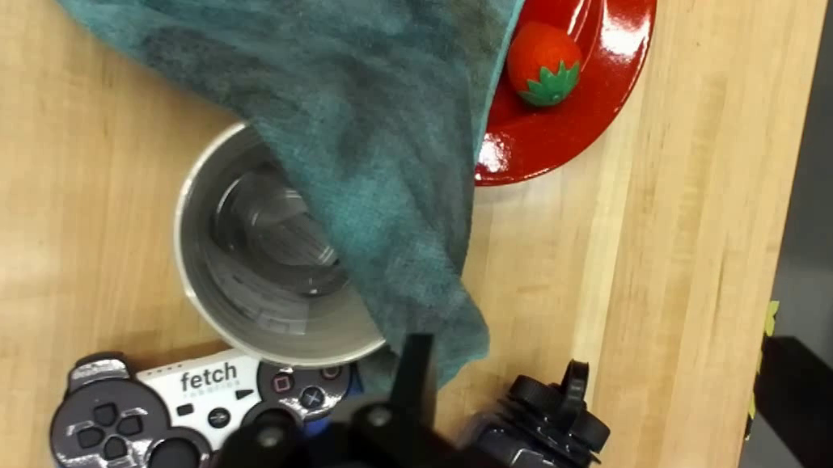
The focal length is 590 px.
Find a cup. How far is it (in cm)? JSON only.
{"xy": [265, 281], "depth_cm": 30.0}
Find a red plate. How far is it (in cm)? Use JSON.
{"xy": [534, 138], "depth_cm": 36.9}
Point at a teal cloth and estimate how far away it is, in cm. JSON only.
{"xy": [358, 78], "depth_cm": 23.7}
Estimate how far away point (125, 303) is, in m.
0.305
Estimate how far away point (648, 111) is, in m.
0.424
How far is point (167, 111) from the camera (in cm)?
30.1
